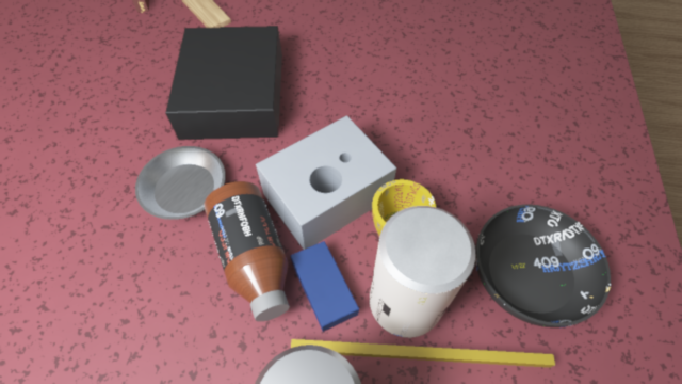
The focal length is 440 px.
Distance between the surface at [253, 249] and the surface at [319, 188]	10.6 centimetres
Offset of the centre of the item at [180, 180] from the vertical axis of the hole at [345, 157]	16.9 centimetres
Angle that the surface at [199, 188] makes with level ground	0°
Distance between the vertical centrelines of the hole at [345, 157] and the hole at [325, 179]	3.1 centimetres
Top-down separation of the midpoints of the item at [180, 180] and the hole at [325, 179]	15.3 centimetres
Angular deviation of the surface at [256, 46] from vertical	90°
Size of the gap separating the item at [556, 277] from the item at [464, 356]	2.2 centimetres
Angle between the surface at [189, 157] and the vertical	42°
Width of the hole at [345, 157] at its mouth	1.2 centimetres
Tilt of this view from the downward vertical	32°
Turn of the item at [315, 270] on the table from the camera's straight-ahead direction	26°
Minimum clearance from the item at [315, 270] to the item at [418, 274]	1.2 centimetres
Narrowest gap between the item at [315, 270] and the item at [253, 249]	0.6 centimetres
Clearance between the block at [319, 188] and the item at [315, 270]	0.6 centimetres
